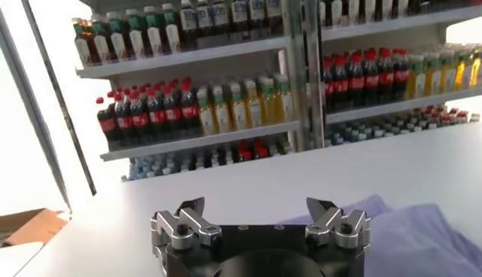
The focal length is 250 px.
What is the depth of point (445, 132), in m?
0.581
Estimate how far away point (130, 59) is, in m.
1.029
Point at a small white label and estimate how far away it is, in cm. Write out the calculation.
Position in the image: (171, 28)
Edge pixels: (171, 25), (176, 52)
Size in the image = √((176 − 171)² + (52 − 25)²) = 27 px
Real size ≈ 10.5 cm
Distance = focal length × real size ÷ size in the image = 250 × 10.5 ÷ 27 = 97.2 cm
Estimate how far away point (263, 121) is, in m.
1.126
